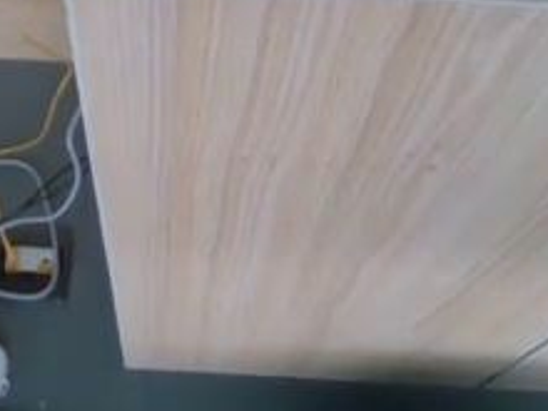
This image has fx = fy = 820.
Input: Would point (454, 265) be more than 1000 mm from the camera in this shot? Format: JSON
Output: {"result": false}
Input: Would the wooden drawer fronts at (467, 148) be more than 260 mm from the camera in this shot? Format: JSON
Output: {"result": true}
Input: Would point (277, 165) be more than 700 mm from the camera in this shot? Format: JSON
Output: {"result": false}
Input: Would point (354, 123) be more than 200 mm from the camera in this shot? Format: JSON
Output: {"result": true}
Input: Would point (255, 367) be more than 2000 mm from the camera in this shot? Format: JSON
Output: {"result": false}
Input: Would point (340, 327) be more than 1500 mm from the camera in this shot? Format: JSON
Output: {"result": false}
